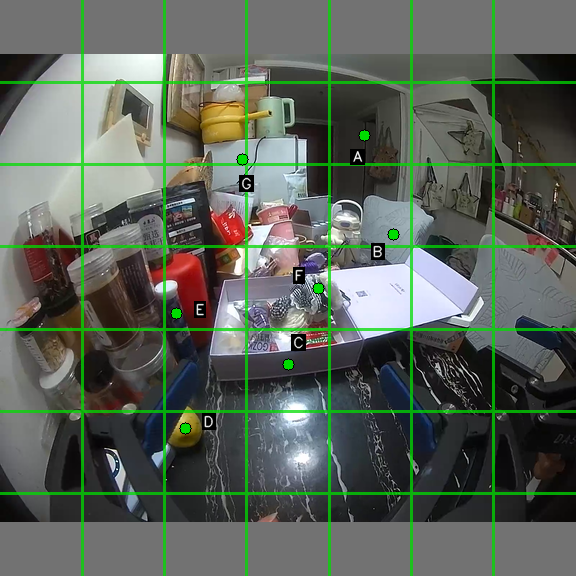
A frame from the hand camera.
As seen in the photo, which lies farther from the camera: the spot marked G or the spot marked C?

the spot marked G

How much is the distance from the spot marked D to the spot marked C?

~16.8 centimetres

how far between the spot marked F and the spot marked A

~332.3 centimetres

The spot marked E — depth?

~28.4 centimetres

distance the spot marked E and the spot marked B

~77.9 centimetres

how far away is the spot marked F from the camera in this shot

~37.5 centimetres

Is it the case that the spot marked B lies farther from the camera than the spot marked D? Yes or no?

yes

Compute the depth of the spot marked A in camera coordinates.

~245.4 centimetres

